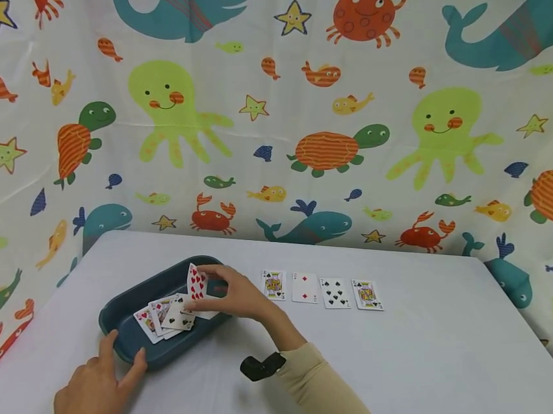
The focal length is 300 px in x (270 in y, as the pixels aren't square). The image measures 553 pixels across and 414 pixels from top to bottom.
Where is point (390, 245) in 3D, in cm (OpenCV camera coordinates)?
(33.6, 12.4, 90.0)

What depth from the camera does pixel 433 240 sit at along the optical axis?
875 millimetres

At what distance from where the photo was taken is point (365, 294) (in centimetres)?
68.7

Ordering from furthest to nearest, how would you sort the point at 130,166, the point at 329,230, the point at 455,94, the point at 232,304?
the point at 329,230 > the point at 130,166 > the point at 455,94 > the point at 232,304

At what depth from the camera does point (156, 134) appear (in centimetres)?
70.9

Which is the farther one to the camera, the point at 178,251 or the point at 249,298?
the point at 178,251

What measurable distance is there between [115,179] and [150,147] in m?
0.13

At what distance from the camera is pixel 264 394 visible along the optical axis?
0.50 m

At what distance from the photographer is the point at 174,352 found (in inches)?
21.64

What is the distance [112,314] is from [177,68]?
0.55 meters

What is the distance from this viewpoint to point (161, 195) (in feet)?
2.69

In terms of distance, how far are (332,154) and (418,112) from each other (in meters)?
0.20

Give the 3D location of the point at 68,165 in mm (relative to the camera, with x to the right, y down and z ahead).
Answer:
(-437, -97, 635)

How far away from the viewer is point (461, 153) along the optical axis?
70.4cm

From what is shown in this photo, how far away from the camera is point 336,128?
2.211ft

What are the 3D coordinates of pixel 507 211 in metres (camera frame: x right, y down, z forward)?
(0.578, 0.011, 0.763)

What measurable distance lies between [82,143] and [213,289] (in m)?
0.45

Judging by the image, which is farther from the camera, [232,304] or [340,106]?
[340,106]

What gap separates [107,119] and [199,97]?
21.2 centimetres

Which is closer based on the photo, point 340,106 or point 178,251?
point 340,106

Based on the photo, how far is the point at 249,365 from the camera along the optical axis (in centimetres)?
45.2

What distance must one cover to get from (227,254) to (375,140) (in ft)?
1.55

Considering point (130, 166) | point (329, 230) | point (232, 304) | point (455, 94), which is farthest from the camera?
point (329, 230)
